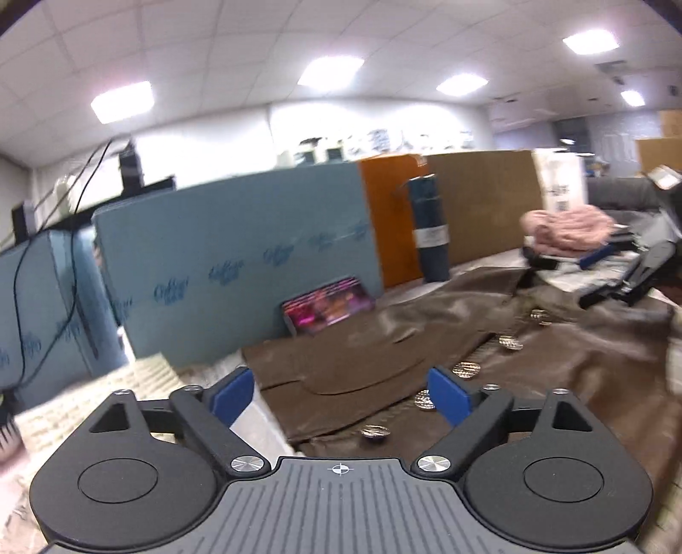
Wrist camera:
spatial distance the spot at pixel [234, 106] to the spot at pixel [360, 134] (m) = 1.81
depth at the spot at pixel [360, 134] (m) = 4.13
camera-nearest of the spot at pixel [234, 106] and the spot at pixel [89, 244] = spot at pixel [89, 244]
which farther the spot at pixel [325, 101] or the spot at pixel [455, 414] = spot at pixel [325, 101]
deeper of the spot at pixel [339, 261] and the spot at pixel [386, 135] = spot at pixel [386, 135]
